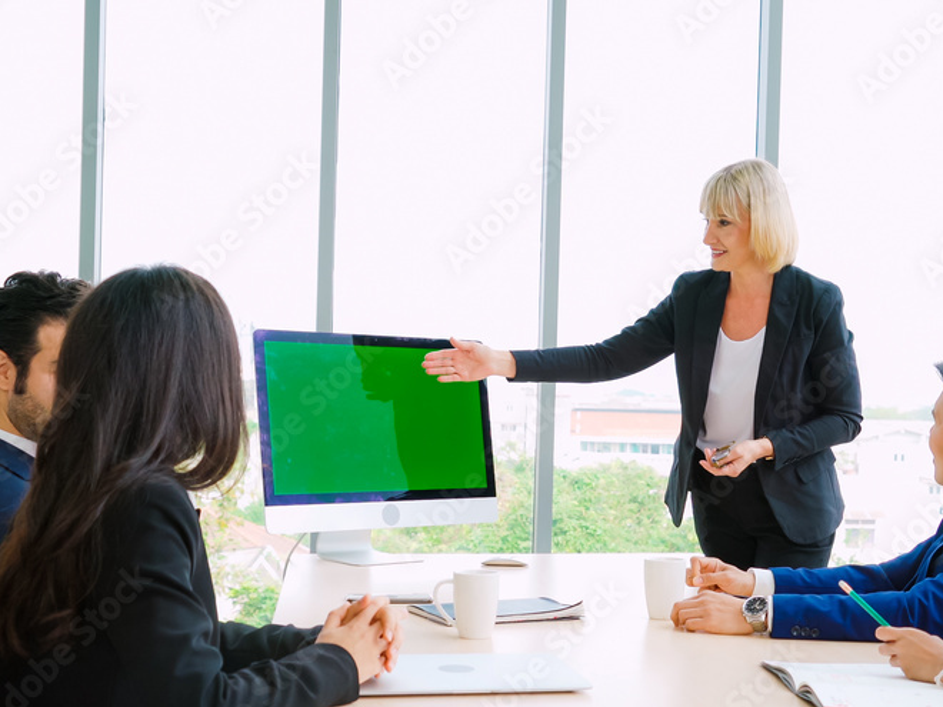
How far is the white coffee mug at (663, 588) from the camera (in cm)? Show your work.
Edge pixels: (666, 556), (666, 621)
Real span ≈ 11.1 cm
Span in the image = 621 − 556 = 65 px
Focal length ≈ 1000 px
Depth = focal length × real span / span in the image = 1000 × 11.1 / 65 = 170.8 cm
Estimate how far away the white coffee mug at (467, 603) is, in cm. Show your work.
Edge pixels: (469, 569), (469, 639)
Real span ≈ 10.8 cm
Span in the image = 639 − 569 = 70 px
Depth = focal length × real span / span in the image = 1000 × 10.8 / 70 = 154.3 cm
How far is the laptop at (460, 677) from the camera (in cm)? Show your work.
Edge pixels: (361, 685), (589, 685)
Real span ≈ 29.3 cm
Span in the image = 589 − 361 = 228 px
Depth = focal length × real span / span in the image = 1000 × 29.3 / 228 = 128.5 cm
